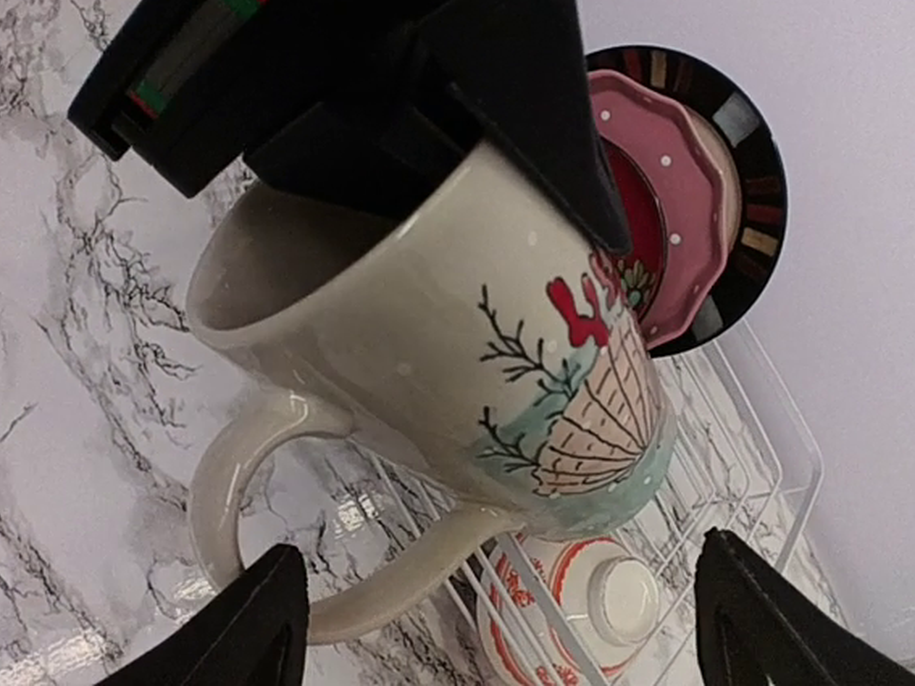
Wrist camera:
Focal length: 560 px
Question: Which side edge, left or right, would the pink dotted plate at (668, 176) leave the frame through if it took the longest horizontal path out?
Answer: Left.

Question: To remove the pink dotted plate at (668, 176) from the shot by discarding one half, right or left, which half goes?
Answer: Right.

